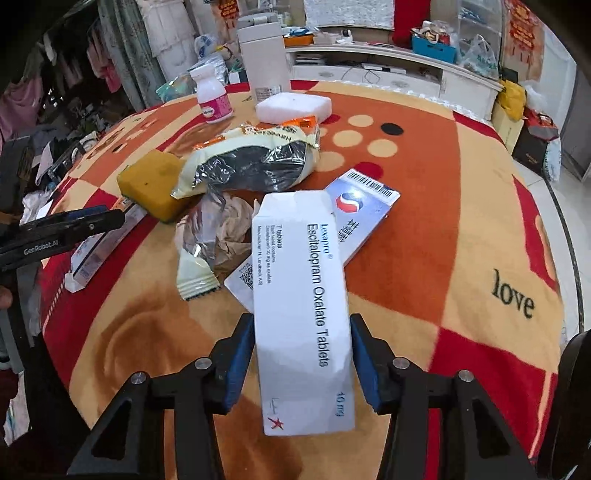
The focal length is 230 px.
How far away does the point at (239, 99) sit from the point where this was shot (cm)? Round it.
From the lens, the point at (239, 99) is about 36cm away.

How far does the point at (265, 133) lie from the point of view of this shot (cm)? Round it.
The camera is separated from the point at (265, 133) by 16cm.

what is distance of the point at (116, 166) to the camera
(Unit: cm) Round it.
The distance between the lens and the point at (116, 166) is 32cm.

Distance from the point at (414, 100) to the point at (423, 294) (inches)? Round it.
Taking depth into account, the point at (423, 294) and the point at (414, 100) are 14in apart.

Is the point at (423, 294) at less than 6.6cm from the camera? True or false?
false

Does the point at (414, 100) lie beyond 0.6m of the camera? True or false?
false

